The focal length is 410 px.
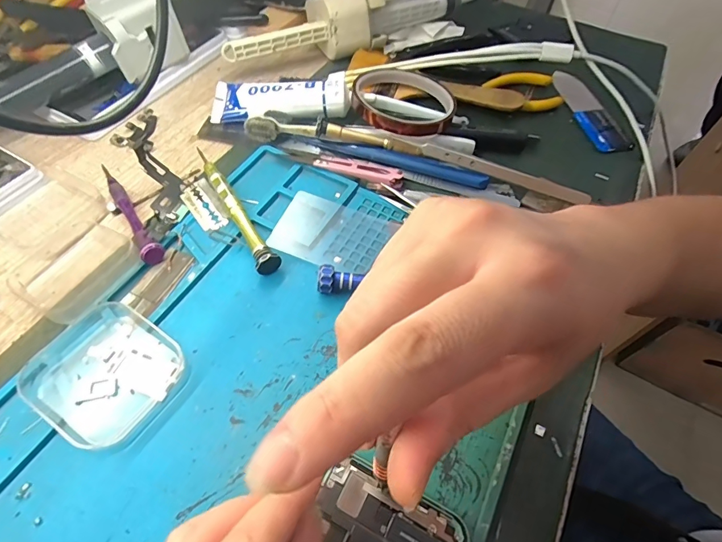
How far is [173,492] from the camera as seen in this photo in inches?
7.75

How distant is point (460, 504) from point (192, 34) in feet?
1.530

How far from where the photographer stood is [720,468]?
96.0 cm

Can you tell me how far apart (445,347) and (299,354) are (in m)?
0.156

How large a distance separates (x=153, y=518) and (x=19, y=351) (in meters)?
0.130

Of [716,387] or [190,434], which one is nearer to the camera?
[190,434]

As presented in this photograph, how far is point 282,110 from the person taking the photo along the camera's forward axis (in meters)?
0.341

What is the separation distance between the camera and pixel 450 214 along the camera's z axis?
13.3 cm

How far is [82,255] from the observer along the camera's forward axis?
27.4cm

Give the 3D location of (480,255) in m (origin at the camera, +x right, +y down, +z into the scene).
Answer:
(0.035, -0.004, 0.120)

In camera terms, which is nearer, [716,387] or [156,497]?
[156,497]

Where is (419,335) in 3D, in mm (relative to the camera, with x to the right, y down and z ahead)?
(14, 15, 97)

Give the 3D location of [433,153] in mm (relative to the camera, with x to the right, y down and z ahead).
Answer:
(54, -88, 309)

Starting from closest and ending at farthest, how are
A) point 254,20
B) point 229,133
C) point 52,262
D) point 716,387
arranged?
point 52,262 < point 229,133 < point 254,20 < point 716,387

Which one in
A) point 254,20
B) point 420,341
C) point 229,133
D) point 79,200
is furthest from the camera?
point 254,20

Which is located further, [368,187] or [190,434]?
[368,187]

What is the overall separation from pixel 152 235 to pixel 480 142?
0.259m

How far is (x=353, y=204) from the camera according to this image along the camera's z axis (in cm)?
30.5

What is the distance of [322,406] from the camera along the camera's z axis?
9.3cm

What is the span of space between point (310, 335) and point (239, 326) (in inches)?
1.69

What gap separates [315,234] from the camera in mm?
282

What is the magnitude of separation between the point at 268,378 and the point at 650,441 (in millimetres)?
1153

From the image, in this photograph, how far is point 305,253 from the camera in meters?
0.273
